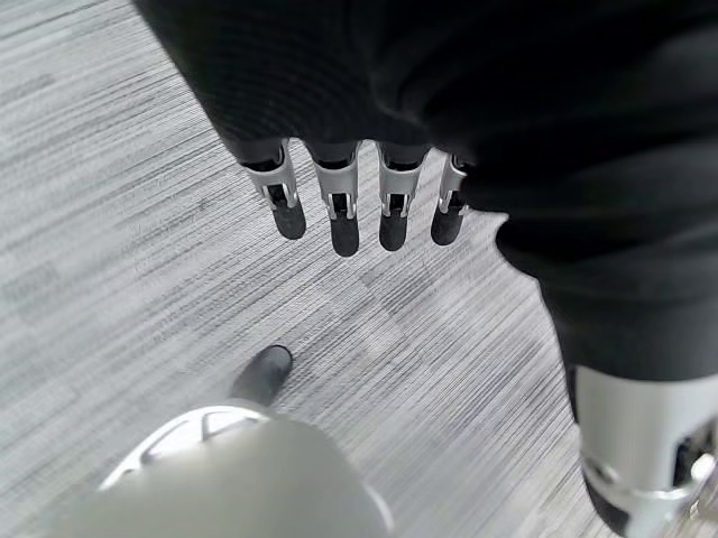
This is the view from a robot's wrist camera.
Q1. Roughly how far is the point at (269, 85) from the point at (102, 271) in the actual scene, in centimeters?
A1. That's roughly 58.5 centimeters.

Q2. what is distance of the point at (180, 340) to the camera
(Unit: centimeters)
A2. About 52.9 centimeters.

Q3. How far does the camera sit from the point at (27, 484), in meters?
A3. Roughly 0.457 meters from the viewpoint.

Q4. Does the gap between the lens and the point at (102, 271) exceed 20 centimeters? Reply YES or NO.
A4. YES.

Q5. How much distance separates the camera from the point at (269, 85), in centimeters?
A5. Roughly 7.2 centimeters.

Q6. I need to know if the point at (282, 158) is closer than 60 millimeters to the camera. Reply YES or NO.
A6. NO.

